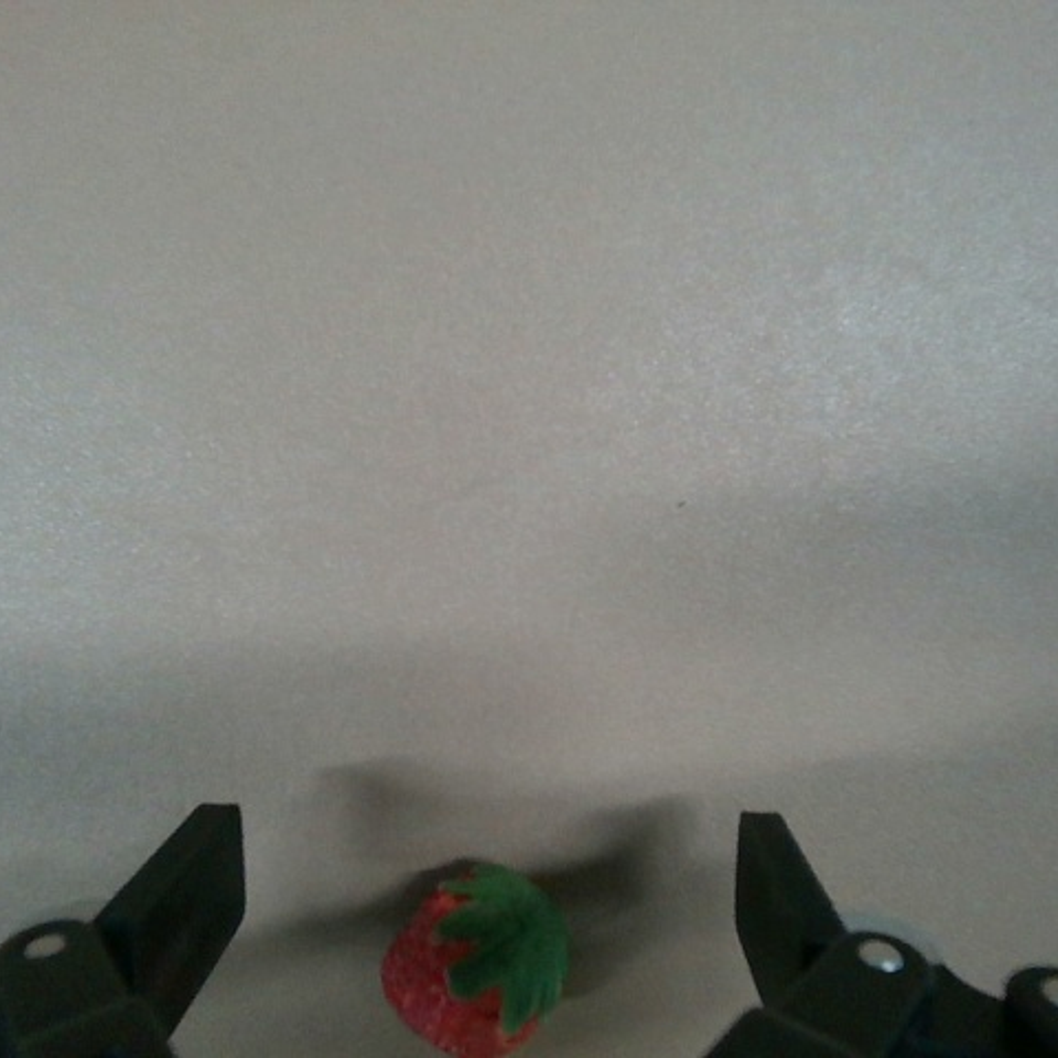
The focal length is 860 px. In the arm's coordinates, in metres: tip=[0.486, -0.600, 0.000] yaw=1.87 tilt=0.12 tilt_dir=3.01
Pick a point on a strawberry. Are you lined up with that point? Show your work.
Strawberry: pixel (477, 968)
Going straight down, the gripper lands at: (491, 861)
Gap right in the image ≈ -0.002 m
Gap up in the image ≈ -0.011 m
Image right, in the arm's axes = (cos(yaw), sin(yaw)) = (cos(1.87), sin(1.87)) = (-0.295, 0.956)
Image up, in the arm's axes = (-sin(yaw), cos(yaw)) = (-0.956, -0.295)
Move = gap right × image right + gap up × image up = -0.002 × (-0.295, 0.956) + (-0.011) × (-0.956, -0.295) = (0.011, 0.001) m
Target = tip + move = (0.486, -0.600) + (0.011, 0.001) = (0.497, -0.599) m
Distance to move = √(0.011² + 0.001²) = 0.011 m
Lined up (within 0.02 m)? 0.011 < 0.02, so yes
